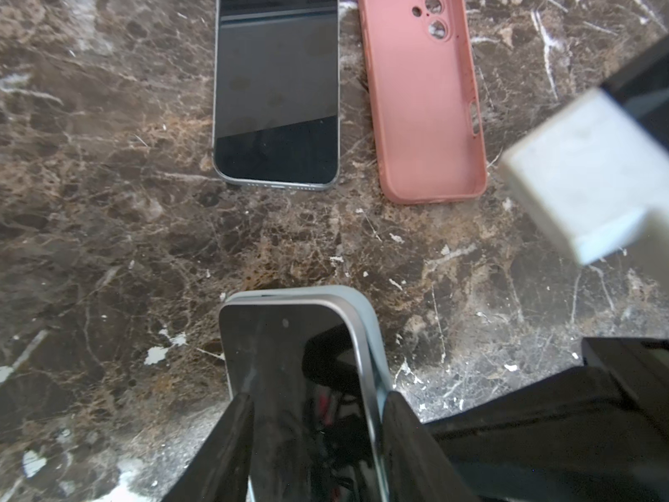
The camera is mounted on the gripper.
(1) Could the fingertips reach the pink case at pixel (x=423, y=89) by traveling at most 34 centimetres in a straight line? Yes or no?
Solution: Yes
(2) The phone at pixel (x=275, y=82) is fixed in place; which horizontal direction should the pink case at pixel (x=423, y=89) be shifted to reach it?
Solution: Left
(3) gripper goes 9 centimetres forward, fingertips past the phone at pixel (x=275, y=82)? Yes or no?
Solution: No
